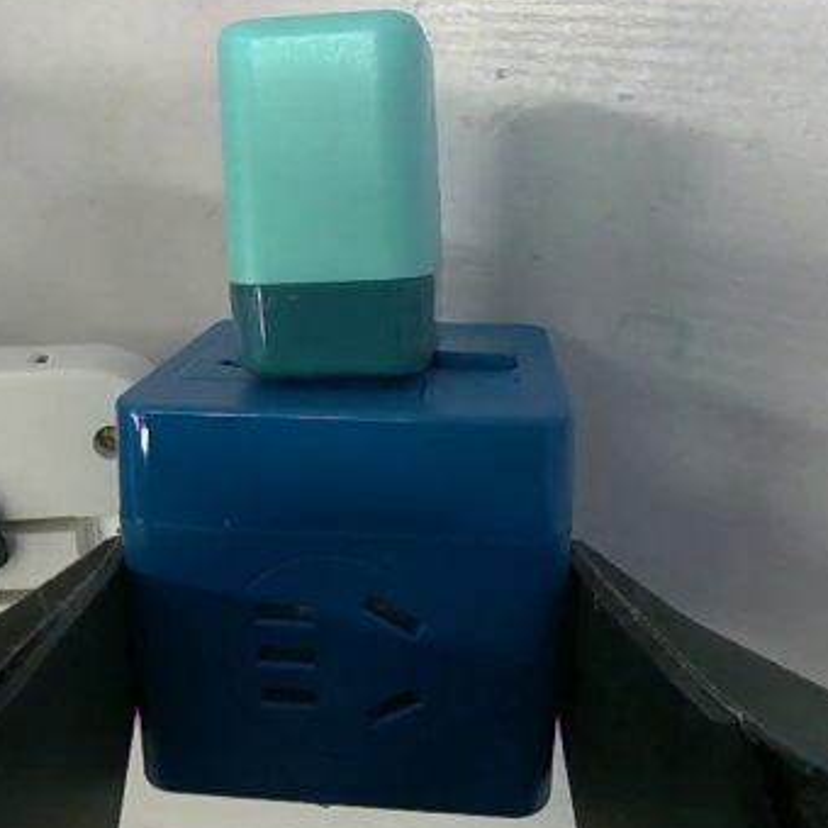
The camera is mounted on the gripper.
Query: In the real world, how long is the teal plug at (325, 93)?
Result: 4.4cm
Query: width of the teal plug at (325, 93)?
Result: 2.7cm
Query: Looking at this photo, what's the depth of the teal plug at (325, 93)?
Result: 11.8cm
